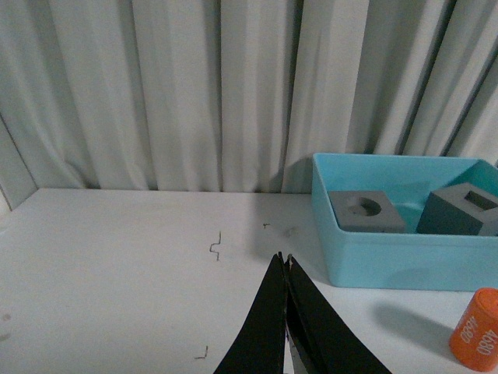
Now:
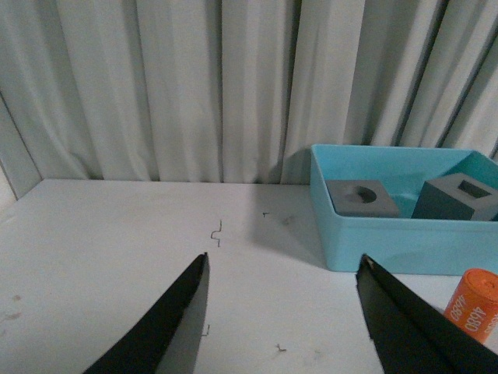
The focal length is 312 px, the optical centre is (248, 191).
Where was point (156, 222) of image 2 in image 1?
[153, 234]
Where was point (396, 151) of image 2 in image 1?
[400, 160]
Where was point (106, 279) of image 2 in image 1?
[101, 295]
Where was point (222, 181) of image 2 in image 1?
[221, 190]
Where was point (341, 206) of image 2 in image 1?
[345, 220]
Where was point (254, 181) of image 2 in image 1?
[254, 191]
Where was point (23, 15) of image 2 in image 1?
[16, 21]
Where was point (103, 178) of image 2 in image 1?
[100, 187]
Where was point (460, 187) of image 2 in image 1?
[466, 198]
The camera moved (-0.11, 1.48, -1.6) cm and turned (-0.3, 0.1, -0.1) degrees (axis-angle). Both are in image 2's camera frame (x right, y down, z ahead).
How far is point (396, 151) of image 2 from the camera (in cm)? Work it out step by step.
Same point in image 1: (400, 160)
Lens distortion: small
Corrected for the turn = (400, 160) rotated by (0.3, -0.1, 0.1) degrees = (399, 159)
Shift in y = 159 - 151 = 8 px, too small to triangulate
Estimated depth ~ 58.4 cm
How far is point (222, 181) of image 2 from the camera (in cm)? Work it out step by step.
Same point in image 1: (221, 190)
Lens distortion: small
Corrected for the turn = (221, 190) rotated by (0.3, -0.1, 0.1) degrees = (220, 188)
Shift in y = 188 - 181 = 7 px, too small to triangulate
Estimated depth ~ 66.0 cm
